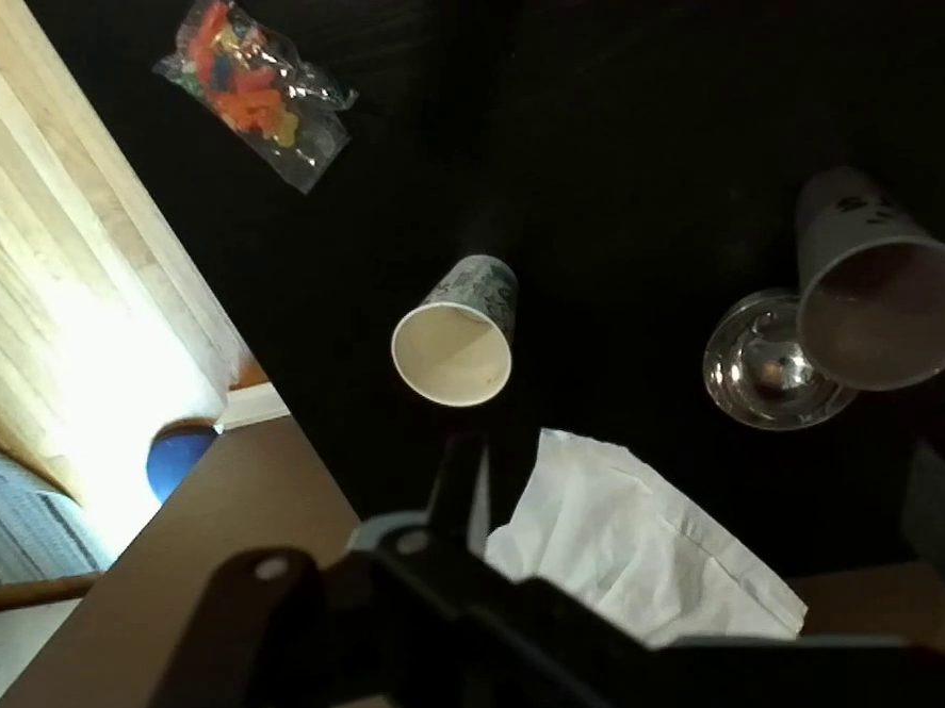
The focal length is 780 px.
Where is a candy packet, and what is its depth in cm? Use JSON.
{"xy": [253, 97], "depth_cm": 57.8}
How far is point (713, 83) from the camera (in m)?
0.543
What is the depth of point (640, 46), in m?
0.535
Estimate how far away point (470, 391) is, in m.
0.595
